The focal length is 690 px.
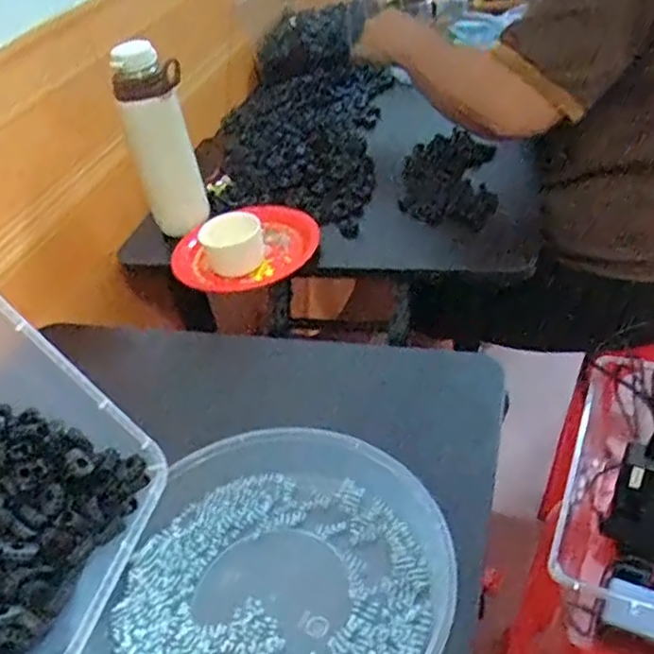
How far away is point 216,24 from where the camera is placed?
1.031 m

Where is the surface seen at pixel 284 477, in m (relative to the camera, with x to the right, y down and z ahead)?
(-0.032, 0.116, 0.528)

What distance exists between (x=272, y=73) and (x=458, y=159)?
13.82 inches

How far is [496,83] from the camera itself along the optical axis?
0.779 m

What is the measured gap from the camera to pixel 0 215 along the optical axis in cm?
77.6

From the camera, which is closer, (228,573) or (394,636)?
(394,636)

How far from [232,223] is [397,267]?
0.625 ft

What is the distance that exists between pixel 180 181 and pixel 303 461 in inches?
16.83

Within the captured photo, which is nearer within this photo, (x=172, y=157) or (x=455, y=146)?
(x=172, y=157)

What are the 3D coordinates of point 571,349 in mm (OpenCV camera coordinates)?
(394, 36, 1105)

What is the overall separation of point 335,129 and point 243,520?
0.644m

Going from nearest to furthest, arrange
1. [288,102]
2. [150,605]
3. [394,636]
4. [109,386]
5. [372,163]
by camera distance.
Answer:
1. [394,636]
2. [150,605]
3. [109,386]
4. [372,163]
5. [288,102]

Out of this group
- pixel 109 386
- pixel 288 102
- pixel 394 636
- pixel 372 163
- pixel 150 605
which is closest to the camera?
pixel 394 636

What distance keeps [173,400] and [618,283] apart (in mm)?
615

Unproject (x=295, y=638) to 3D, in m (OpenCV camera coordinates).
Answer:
(-0.020, 0.196, 0.432)

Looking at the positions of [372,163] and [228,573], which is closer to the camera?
[228,573]

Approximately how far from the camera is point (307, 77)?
3.461 ft

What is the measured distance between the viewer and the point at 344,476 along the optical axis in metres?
0.515

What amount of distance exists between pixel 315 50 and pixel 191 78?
229mm

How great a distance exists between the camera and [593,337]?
107.0 cm

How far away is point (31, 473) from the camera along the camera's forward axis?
472mm

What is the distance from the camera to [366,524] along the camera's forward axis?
19.23 inches

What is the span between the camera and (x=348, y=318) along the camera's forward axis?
3.001 feet
